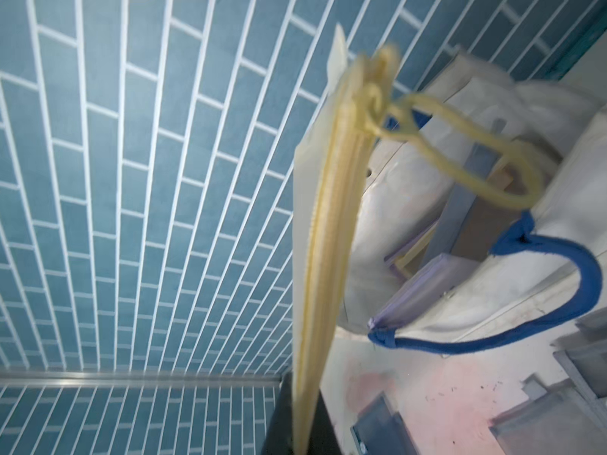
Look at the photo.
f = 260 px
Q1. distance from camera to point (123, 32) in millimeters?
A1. That's 288 mm.

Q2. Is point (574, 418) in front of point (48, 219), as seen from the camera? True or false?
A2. true

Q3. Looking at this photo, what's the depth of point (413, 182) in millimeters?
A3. Estimated at 368 mm.

